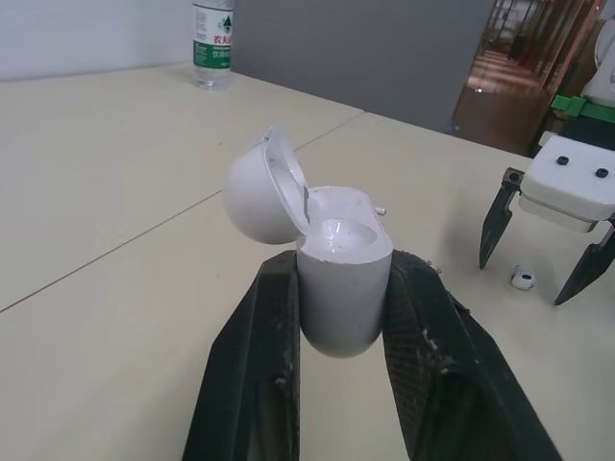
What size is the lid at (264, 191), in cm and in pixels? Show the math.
Real size ≈ 2.1 cm
Edges: (248, 150), (284, 242)
Size in the image = √((284 − 248)² + (242 − 150)²) = 99 px
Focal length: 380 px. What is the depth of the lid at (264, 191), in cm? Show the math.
Distance from the camera = focal length × real size / size in the image = 380 × 2.1 / 99 = 8.1 cm
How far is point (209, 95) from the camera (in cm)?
60.8
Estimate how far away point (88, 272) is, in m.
0.240
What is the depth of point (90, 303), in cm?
22.0
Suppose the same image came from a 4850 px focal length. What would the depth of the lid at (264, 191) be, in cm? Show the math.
Distance from the camera = focal length × real size / size in the image = 4850 × 2.1 / 99 = 102.9 cm
